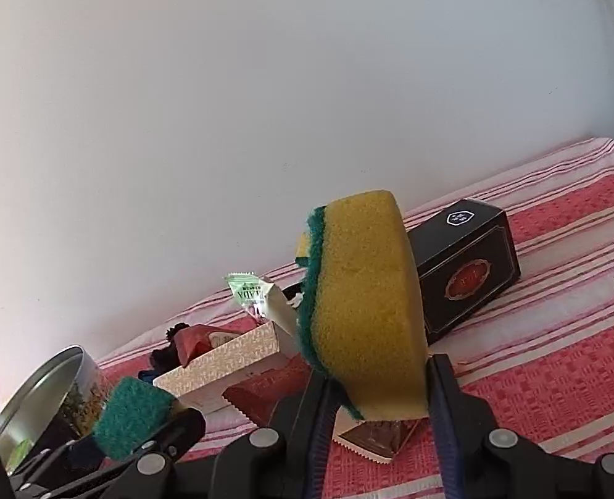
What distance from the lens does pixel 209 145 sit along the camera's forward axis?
0.408 meters

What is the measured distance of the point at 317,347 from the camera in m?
0.100

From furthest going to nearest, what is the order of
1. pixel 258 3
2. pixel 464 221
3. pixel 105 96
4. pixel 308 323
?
1. pixel 105 96
2. pixel 258 3
3. pixel 464 221
4. pixel 308 323

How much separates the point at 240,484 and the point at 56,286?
1.857 feet

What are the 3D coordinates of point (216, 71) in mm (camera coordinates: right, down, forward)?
(-106, -191, 375)

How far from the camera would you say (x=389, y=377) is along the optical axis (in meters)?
0.099

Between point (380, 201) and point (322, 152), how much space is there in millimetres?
303

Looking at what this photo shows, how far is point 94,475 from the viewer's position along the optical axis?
129mm

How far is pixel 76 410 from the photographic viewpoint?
0.291 meters

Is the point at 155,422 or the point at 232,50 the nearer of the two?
the point at 155,422

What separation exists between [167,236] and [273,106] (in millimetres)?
202

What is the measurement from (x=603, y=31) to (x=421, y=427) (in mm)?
512

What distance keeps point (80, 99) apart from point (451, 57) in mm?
439

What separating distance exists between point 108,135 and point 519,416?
1.579ft

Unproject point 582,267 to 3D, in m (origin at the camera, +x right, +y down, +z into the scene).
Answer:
(0.185, 0.011, 0.207)

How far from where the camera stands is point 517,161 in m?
0.401

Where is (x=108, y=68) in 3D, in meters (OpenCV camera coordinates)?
(-0.244, -0.210, 0.368)

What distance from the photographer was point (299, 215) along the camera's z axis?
43.9 cm

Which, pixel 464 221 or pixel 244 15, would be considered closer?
pixel 464 221

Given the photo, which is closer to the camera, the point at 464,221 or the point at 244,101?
the point at 464,221

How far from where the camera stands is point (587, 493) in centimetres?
4.9

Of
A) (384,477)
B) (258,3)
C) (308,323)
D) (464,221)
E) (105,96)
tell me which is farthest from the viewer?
(105,96)

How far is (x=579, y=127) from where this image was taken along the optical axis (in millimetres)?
372
